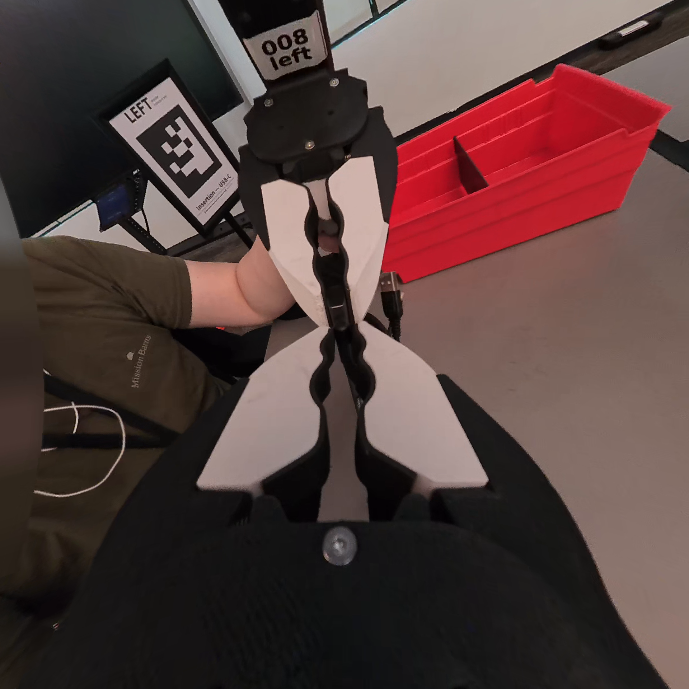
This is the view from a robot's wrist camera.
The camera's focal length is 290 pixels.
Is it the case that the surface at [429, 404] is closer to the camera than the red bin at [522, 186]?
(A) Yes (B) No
A

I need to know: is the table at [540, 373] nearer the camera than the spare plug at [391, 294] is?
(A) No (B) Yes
A

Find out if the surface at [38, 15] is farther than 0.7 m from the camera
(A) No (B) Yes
B

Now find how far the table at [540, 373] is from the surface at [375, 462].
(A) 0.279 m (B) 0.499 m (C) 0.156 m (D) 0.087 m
A

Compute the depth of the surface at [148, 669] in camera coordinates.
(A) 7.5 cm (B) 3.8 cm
B

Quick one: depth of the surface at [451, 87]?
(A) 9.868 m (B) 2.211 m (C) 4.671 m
B

